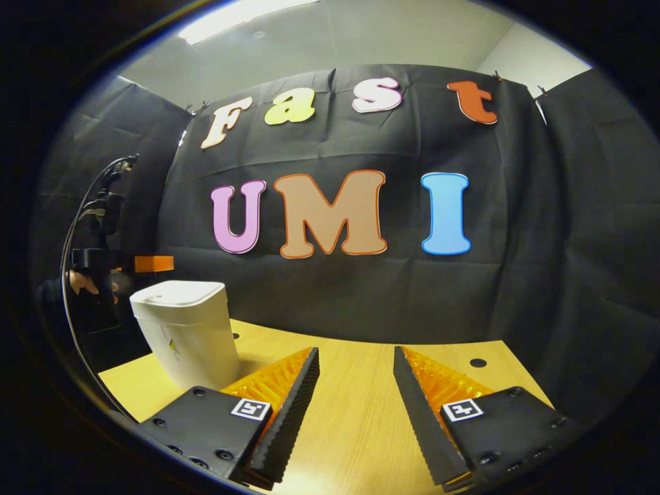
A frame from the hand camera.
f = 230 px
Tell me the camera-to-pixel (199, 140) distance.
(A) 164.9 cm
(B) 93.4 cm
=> (B) 93.4 cm
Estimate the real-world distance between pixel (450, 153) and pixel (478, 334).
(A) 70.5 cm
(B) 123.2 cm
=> (A) 70.5 cm
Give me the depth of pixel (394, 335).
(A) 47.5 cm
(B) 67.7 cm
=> (B) 67.7 cm
